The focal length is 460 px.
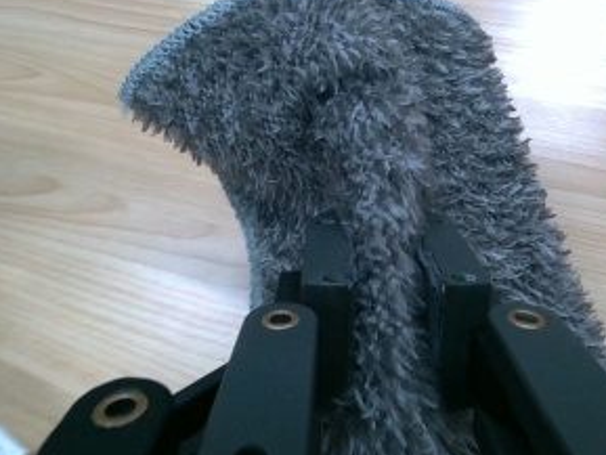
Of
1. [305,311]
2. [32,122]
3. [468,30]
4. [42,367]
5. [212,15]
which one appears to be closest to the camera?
[305,311]

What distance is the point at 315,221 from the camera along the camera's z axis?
9.6 cm

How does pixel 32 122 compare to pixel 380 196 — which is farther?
pixel 32 122

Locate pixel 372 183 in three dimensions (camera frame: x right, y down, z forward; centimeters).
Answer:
(1.4, -0.9, 8.8)

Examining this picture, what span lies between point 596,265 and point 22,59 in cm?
31.7

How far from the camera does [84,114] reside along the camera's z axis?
0.794 ft

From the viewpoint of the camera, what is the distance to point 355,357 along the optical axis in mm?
80

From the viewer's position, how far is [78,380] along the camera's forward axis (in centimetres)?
16.6

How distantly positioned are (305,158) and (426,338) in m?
0.046

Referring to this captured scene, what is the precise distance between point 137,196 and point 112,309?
0.172 ft

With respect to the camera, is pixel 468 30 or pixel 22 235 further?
pixel 22 235

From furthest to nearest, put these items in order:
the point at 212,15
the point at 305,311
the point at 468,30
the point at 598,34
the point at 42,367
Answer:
the point at 598,34 > the point at 42,367 > the point at 468,30 > the point at 212,15 > the point at 305,311

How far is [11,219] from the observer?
0.698 feet

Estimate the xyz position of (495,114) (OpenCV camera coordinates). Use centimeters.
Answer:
(5.2, -3.0, 11.8)

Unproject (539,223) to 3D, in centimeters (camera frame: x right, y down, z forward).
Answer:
(5.9, -0.1, 10.9)

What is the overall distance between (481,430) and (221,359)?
0.107m

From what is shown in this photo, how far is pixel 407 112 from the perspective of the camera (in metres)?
0.089

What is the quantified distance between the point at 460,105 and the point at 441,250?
0.171 feet

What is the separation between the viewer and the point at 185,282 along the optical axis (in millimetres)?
178

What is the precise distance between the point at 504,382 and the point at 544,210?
0.216 ft

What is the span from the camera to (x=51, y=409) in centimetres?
16.2

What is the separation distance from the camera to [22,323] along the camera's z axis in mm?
183

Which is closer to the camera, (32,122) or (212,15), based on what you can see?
(212,15)
